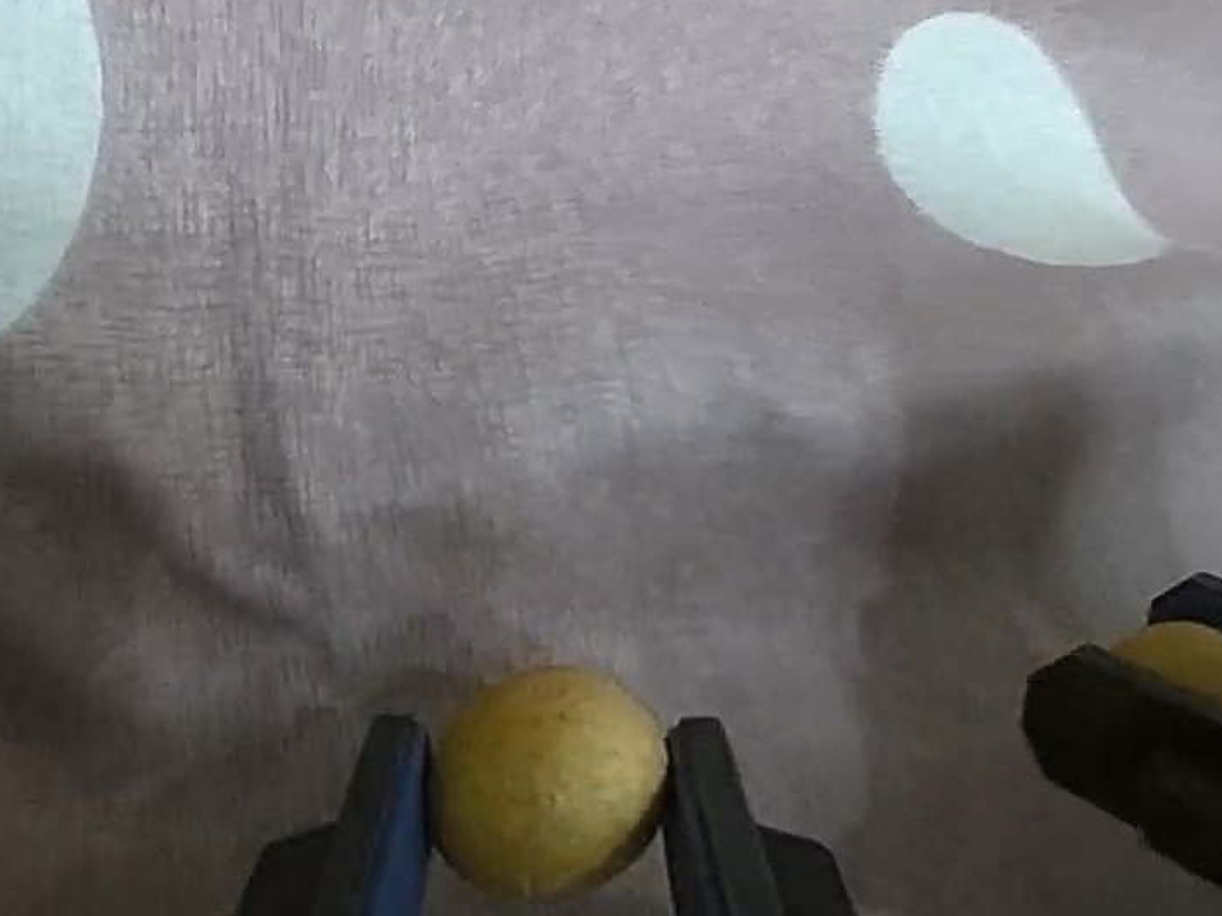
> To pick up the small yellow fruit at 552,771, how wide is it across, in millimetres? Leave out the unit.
24
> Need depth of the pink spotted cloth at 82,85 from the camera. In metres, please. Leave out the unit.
0.110
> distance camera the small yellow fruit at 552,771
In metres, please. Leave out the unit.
0.106
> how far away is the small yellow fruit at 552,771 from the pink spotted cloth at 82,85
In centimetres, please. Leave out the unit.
9.5
